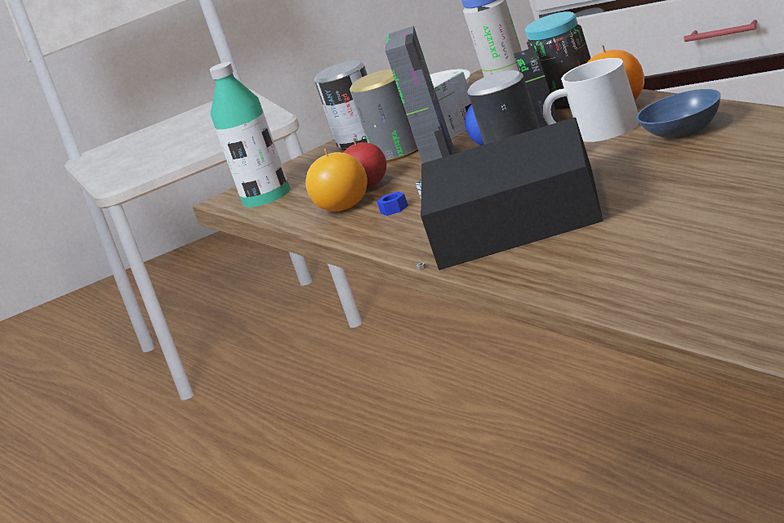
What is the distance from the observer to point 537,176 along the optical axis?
262.2 cm

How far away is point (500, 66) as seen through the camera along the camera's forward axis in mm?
3247

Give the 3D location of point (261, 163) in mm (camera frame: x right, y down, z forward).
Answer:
(-177, -133, 3106)

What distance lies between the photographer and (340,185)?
2.940 meters

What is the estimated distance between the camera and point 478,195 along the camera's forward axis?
2624 millimetres

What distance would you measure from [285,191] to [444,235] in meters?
0.547

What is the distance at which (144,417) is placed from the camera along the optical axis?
4.631m

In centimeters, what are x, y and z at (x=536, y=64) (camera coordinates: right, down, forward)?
(18.9, -25.8, 299.9)

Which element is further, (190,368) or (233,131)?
(190,368)

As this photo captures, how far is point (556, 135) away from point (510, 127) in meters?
0.154

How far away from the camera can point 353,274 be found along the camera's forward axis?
5.052m

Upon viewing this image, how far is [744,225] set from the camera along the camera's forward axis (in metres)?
2.466

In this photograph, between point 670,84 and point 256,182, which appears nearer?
point 256,182

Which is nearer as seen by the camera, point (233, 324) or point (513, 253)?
point (513, 253)

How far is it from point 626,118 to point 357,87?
40.1 centimetres

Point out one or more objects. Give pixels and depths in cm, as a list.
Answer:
- box (508,194): 261.3 cm

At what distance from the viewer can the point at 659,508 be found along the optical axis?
139.55 inches

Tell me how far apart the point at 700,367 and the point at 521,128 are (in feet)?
2.475
